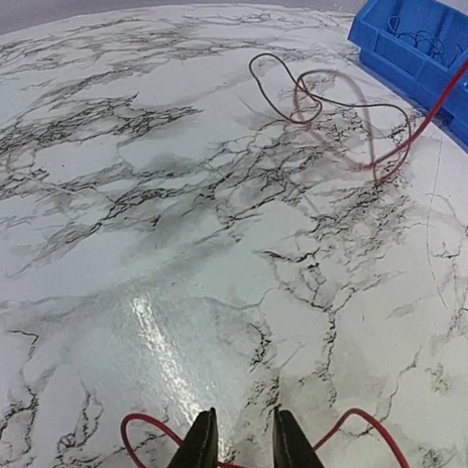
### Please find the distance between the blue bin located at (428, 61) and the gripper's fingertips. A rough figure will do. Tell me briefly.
Close to 371 mm.

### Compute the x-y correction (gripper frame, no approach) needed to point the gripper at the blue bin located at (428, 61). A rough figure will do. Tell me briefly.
Move 194 mm right and 149 mm up.

